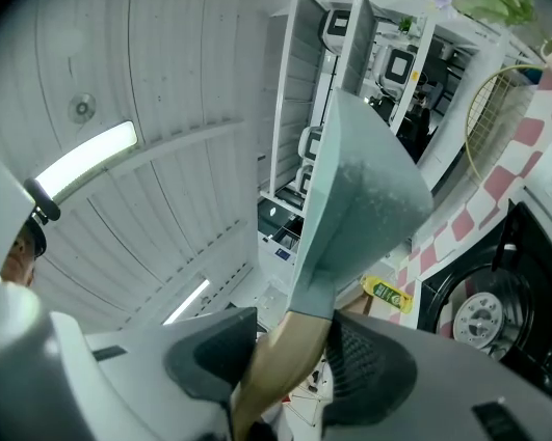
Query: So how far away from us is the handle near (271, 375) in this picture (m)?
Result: Roughly 0.06 m.
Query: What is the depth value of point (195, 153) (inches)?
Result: I'd say 73 in.
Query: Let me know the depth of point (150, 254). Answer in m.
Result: 1.86 m from the camera.
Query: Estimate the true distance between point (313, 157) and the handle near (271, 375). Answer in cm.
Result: Estimated: 146 cm.
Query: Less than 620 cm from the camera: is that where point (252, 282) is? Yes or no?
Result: yes
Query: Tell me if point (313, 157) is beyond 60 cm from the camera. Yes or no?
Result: yes
